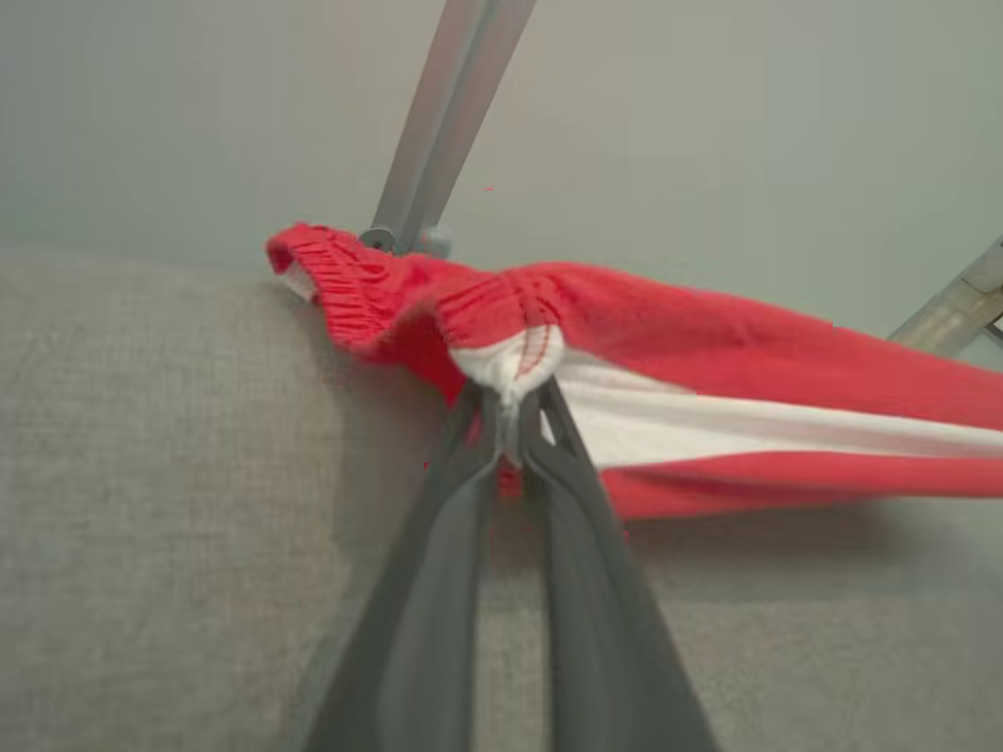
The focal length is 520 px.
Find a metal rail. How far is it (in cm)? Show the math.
Pixel: (450, 104)
Endpoints: (411, 100), (480, 125)
Size in the image = sqrt((480 - 411)**2 + (125 - 100)**2) = 73 px
Actual size ~ 5.7 cm
Distance from the camera = focal length * actual size / size in the image = 520 * 5.7 / 73 = 40.6 cm
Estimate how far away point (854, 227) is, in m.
0.639
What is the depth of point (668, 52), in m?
0.414
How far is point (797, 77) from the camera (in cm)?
46.5
